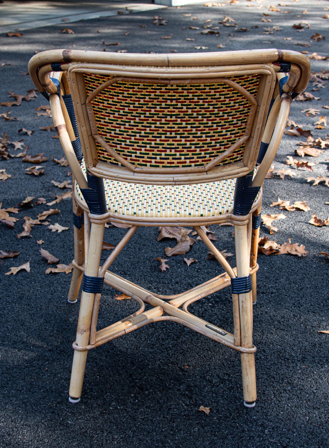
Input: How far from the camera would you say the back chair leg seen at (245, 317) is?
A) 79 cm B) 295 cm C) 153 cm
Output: C
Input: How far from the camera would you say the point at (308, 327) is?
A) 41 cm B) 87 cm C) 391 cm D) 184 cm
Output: D
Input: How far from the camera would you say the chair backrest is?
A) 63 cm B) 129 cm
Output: B
